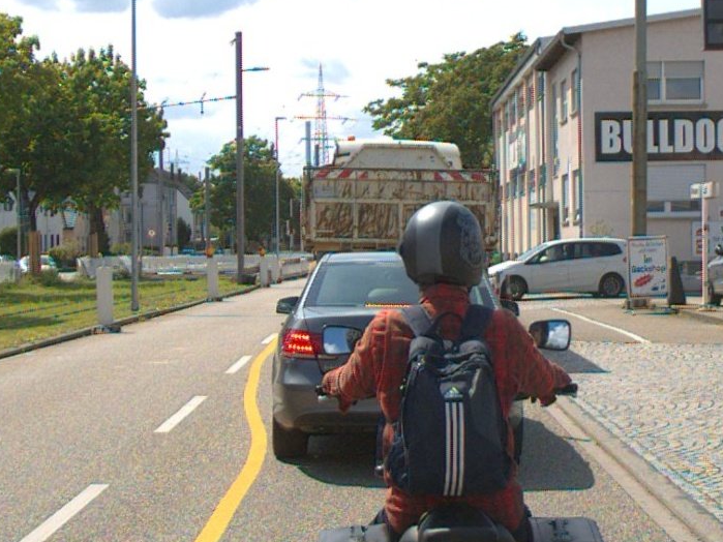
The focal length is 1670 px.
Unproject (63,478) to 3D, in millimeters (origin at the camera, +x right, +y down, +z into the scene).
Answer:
(-2011, 1333, 11411)

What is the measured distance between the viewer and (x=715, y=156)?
49364mm

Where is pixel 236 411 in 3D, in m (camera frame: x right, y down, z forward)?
(-1.16, 1.24, 15.59)

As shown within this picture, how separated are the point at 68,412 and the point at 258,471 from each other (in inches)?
190

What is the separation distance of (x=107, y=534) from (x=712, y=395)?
8642 mm

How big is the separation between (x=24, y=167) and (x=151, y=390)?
58.6 meters

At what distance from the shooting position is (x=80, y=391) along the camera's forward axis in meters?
18.0

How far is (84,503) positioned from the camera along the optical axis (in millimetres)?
10118

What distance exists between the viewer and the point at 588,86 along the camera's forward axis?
4942cm

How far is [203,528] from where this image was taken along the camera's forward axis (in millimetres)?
9218

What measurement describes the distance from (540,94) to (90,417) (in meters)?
49.7

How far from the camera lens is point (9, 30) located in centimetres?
6138

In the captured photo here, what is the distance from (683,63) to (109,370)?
32.0m

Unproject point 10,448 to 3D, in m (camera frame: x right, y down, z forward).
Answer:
(-2.73, 1.32, 13.19)

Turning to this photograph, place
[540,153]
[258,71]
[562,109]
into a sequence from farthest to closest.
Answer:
[258,71] > [540,153] > [562,109]

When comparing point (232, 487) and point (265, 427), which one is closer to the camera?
point (232, 487)

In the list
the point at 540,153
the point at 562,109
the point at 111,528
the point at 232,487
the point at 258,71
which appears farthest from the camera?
the point at 258,71

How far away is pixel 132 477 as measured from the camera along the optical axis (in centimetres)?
1130

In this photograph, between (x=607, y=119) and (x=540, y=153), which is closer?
(x=607, y=119)

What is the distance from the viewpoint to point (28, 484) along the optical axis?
11271mm

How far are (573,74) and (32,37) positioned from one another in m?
20.0

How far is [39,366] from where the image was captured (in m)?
22.2

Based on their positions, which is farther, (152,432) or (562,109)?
(562,109)
